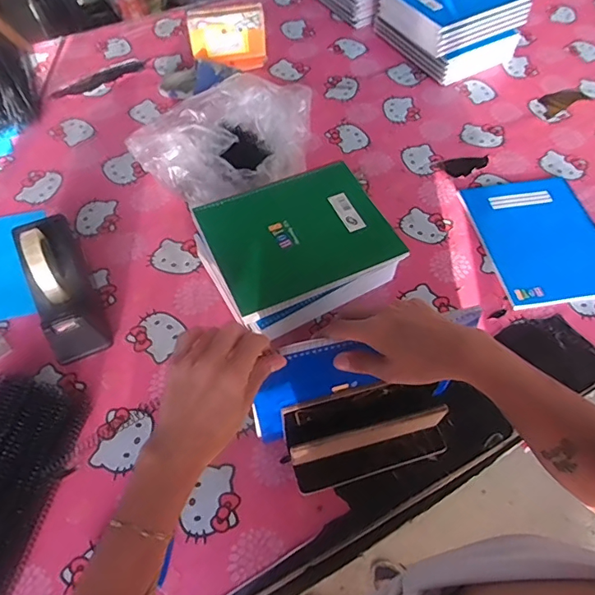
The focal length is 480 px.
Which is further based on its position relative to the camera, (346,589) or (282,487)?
(346,589)

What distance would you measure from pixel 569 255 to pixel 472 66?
54.1 cm

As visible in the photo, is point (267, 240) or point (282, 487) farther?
point (267, 240)

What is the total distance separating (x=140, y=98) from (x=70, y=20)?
1.683 metres

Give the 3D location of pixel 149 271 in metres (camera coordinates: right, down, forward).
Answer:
(-0.242, -0.043, 0.792)

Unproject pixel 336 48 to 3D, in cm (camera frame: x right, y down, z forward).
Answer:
(9.4, -59.9, 116.2)

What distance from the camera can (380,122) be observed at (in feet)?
3.295

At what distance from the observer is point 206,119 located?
2.899 feet

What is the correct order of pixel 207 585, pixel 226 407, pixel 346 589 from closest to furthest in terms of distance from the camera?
pixel 226 407 < pixel 207 585 < pixel 346 589

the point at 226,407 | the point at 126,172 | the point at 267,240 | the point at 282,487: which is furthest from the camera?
the point at 126,172

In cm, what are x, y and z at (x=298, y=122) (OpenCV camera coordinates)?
(0.2, -33.1, 90.9)

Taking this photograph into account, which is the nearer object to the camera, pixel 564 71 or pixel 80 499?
pixel 80 499

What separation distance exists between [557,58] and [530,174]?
0.452m

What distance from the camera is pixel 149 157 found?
80.3 centimetres

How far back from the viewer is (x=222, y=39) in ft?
3.430

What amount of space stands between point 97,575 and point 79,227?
0.629 metres

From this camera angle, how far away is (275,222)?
710mm

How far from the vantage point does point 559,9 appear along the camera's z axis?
4.239 ft

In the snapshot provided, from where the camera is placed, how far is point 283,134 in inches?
35.08

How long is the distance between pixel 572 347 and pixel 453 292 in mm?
193

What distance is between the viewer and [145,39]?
1.168 meters

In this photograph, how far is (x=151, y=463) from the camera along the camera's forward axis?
15.98 inches

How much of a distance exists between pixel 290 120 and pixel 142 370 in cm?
52.3
